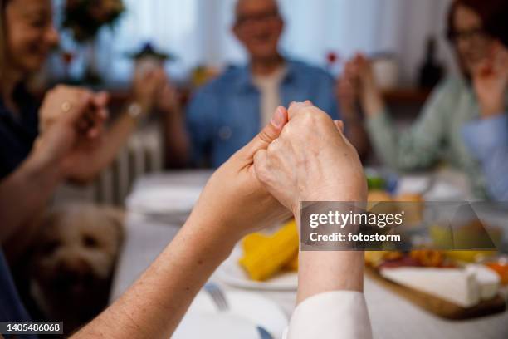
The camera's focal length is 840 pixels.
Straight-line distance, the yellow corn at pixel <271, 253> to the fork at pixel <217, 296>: 0.5 feet.
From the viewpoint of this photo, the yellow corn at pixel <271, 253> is 5.8 feet away.
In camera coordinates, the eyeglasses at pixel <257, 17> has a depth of 9.8 feet.
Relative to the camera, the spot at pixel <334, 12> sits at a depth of 12.7 feet.
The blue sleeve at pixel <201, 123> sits 10.2 feet from the camera.
